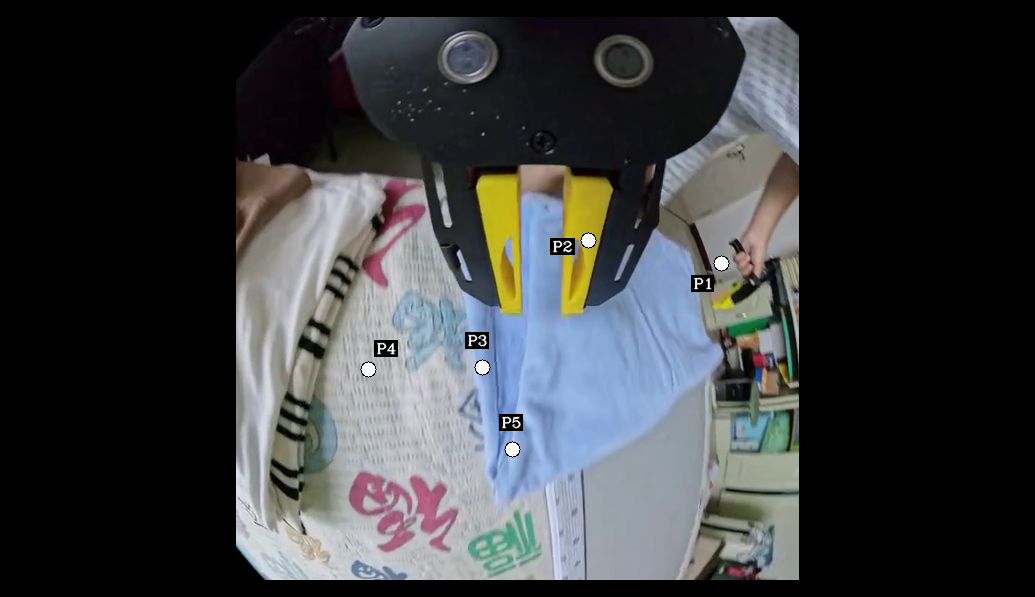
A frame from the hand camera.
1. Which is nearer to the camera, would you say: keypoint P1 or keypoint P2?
keypoint P2
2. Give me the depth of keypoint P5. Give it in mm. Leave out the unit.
200
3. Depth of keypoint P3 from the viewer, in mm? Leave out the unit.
225
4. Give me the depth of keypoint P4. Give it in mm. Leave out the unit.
189
